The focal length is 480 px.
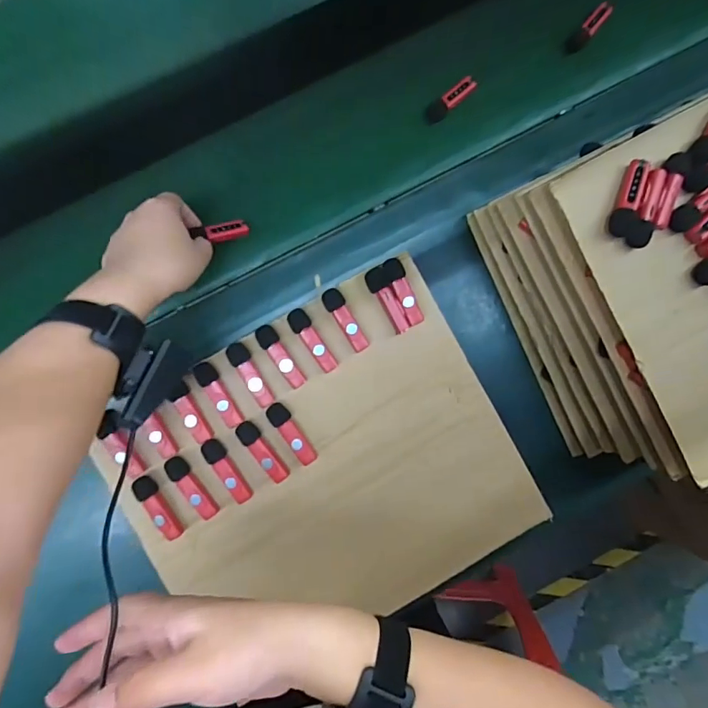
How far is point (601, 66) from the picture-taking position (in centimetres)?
54.4

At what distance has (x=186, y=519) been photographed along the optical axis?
0.453 metres

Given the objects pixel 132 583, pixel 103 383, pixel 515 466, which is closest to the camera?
pixel 103 383

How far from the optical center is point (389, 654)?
0.290 meters

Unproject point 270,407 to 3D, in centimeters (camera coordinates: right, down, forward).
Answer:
(-7.7, 5.0, 44.5)

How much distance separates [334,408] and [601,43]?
0.510 m

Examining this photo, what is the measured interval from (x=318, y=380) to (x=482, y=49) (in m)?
0.406

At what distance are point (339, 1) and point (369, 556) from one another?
0.582 metres

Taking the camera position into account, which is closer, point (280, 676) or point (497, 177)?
point (280, 676)

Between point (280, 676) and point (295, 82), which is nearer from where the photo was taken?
point (280, 676)

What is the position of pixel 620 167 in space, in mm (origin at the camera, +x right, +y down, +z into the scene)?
(227, -159, 404)

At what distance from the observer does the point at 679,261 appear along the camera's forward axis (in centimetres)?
40.9

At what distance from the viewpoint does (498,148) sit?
535 millimetres

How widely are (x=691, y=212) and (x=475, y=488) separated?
0.308 meters

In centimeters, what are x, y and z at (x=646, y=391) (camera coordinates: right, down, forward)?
(25.7, 3.3, 41.7)

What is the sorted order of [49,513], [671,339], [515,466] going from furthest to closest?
[515,466]
[671,339]
[49,513]

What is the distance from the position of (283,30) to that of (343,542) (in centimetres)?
54.6

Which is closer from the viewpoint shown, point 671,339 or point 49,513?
point 49,513

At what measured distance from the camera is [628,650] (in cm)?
123.6

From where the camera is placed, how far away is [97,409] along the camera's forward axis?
319 millimetres

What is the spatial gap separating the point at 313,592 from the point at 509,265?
377 mm

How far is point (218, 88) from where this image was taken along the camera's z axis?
546mm

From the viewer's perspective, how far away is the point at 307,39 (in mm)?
540
